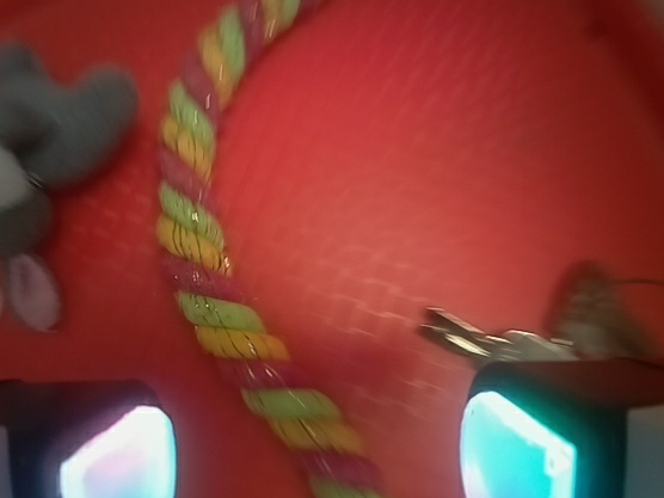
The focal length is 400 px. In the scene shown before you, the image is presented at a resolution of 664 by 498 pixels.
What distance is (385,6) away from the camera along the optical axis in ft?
0.50

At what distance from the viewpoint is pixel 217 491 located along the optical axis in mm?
114

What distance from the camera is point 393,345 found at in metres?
0.13

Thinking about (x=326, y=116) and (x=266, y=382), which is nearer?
(x=266, y=382)

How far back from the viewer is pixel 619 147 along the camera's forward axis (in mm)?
151

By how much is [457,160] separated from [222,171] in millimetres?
82

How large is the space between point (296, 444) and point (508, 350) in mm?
75

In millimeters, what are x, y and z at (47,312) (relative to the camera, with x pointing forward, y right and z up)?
(111, -87, -19)

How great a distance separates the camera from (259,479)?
0.12 m

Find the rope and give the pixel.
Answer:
[223, 311]

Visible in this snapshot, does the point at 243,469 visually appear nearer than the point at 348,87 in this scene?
Yes

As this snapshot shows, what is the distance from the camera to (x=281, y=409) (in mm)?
104

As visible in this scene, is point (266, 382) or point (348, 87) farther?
point (348, 87)

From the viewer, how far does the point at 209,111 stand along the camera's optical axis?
122mm

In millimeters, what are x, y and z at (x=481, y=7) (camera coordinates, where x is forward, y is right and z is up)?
(156, 60, 97)

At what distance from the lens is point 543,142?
0.15 meters

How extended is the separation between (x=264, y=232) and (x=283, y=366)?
0.04 m

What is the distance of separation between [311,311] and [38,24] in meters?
0.15
